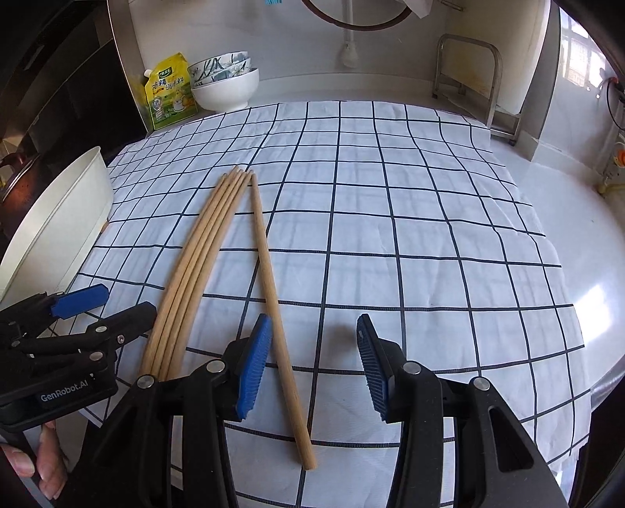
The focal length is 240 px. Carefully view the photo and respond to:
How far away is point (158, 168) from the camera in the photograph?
0.912 feet

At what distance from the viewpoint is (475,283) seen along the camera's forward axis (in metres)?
0.14

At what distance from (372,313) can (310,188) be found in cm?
12.4

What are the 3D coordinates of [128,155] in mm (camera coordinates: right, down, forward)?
(-369, -222, 333)

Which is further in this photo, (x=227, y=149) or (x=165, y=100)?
(x=165, y=100)

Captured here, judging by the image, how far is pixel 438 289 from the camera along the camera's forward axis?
0.14 metres

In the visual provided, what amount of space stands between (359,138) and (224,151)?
0.559ft

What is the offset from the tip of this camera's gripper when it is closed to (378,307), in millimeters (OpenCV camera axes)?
(37, -13, 8)

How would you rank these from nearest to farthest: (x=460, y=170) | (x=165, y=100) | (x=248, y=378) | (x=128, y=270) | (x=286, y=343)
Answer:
(x=248, y=378) < (x=286, y=343) < (x=128, y=270) < (x=460, y=170) < (x=165, y=100)

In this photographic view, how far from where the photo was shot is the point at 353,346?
0.411ft

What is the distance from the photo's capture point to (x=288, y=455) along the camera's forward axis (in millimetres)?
93

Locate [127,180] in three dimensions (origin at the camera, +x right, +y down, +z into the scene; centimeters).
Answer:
(-29.8, -13.8, 28.0)

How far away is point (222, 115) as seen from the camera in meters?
0.33

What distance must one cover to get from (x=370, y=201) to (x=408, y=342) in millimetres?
118

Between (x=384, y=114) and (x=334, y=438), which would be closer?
(x=334, y=438)

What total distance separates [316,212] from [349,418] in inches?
5.73

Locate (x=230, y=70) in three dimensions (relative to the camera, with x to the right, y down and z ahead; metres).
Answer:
(-0.143, -0.337, 0.290)

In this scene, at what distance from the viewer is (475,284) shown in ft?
0.45

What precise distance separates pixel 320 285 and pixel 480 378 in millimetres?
106

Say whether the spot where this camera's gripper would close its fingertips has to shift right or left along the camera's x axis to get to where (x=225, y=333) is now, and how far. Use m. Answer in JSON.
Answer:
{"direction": "left", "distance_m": 0.054}

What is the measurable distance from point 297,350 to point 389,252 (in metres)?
0.09

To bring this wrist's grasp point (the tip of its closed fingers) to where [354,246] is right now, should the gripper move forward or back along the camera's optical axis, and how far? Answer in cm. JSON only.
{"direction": "forward", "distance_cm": 3.5}

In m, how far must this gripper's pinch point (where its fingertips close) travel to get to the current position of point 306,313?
0.01

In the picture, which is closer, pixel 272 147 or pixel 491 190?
pixel 491 190

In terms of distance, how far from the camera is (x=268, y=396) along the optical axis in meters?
0.11

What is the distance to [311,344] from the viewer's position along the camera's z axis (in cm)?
12.8

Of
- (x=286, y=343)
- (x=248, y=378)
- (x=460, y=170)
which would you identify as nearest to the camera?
(x=248, y=378)
